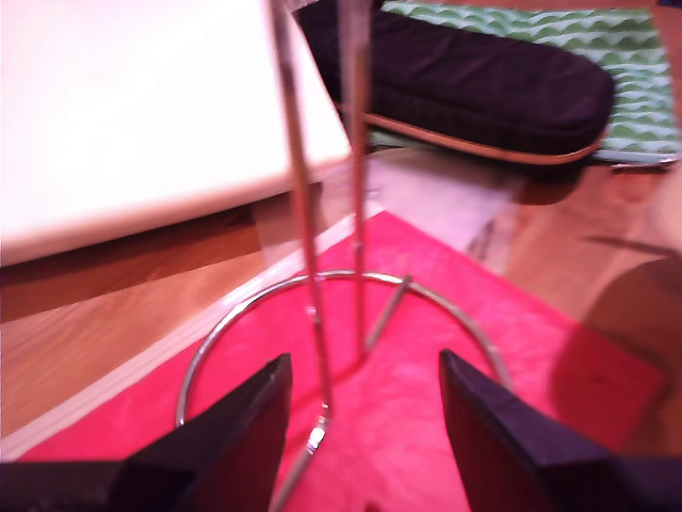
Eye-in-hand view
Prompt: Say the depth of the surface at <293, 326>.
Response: 22.6 cm.

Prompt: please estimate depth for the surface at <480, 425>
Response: 10.0 cm.

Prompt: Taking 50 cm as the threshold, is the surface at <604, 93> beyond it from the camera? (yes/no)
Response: No.

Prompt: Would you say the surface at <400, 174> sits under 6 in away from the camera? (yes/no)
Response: No.

